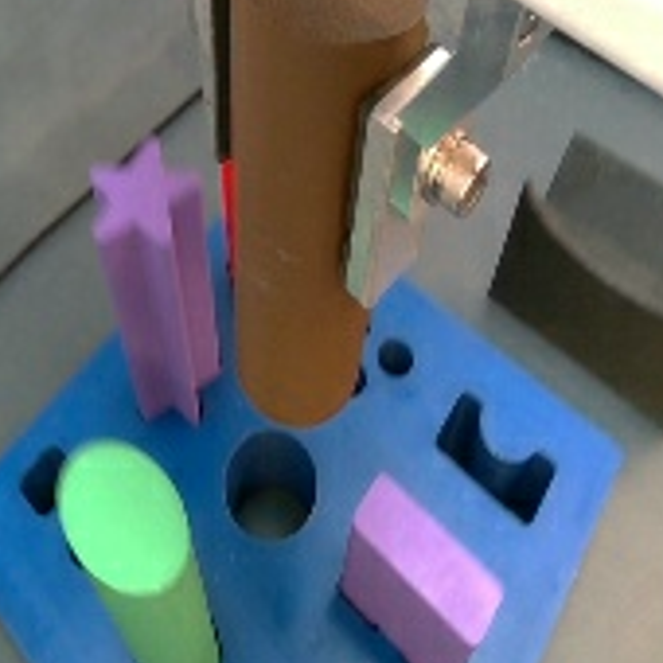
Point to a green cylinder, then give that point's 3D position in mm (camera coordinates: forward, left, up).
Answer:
[138, 563], at (163, 53, -48)

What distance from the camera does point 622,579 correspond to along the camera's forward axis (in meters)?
0.33

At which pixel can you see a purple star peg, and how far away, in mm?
(150, 274), 233 mm

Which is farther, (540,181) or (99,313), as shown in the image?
(540,181)

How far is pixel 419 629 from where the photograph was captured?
9.12 inches

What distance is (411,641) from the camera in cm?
24.1

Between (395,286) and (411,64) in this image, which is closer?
(411,64)

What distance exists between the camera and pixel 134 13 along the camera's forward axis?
1.435 ft

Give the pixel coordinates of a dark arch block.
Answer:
(637, 274)

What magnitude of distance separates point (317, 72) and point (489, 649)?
0.21 m

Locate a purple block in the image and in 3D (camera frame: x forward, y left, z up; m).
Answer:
(423, 579), at (0.219, -0.032, -0.065)

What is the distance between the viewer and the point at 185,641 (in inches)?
7.62

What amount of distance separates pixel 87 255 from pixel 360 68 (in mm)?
330

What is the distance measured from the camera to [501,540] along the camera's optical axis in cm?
28.2

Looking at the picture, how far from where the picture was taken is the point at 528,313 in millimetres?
394

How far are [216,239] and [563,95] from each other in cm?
31.4

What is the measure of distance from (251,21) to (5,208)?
329 mm

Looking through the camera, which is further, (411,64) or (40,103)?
(40,103)

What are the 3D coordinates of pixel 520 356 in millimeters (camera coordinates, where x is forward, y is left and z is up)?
(389, -115, -12)

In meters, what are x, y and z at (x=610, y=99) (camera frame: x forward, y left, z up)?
(0.509, -0.221, 0.140)

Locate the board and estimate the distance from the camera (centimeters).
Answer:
(13, 524), 26.5 centimeters

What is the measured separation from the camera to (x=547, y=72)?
521 millimetres
